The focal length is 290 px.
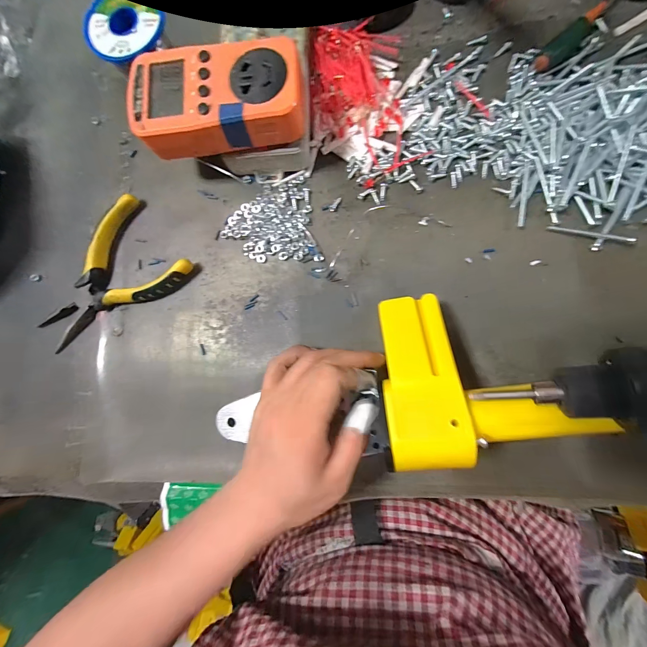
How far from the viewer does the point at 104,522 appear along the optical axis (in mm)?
1013

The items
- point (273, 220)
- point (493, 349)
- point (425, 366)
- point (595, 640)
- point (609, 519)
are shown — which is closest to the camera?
point (425, 366)

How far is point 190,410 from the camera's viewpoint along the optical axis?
25.3cm

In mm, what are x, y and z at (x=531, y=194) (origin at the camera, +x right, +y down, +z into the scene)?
(170, -105, 239)

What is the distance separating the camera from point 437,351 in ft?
0.640

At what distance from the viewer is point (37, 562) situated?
1.048 metres

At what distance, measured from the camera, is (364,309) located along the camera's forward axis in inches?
9.69

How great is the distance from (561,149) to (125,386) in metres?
0.411

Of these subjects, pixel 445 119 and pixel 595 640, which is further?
pixel 595 640

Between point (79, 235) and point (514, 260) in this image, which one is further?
point (79, 235)

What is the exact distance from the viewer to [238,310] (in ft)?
0.853

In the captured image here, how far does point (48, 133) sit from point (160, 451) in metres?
0.341

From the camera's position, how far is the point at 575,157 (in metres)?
0.229

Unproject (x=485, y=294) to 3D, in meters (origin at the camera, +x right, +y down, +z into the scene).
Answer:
(0.132, -0.024, 0.240)

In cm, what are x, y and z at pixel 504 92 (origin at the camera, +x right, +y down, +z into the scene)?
(15.6, -20.0, 25.3)

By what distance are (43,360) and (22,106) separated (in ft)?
0.892

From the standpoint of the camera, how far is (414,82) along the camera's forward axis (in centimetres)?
26.1

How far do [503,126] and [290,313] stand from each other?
0.240m

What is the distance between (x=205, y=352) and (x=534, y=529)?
371 mm

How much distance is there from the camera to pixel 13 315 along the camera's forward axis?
0.280m

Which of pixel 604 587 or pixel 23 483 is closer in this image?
pixel 23 483

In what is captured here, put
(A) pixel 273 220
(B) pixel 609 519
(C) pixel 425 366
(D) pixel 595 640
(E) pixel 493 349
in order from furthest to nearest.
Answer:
(D) pixel 595 640
(B) pixel 609 519
(A) pixel 273 220
(E) pixel 493 349
(C) pixel 425 366
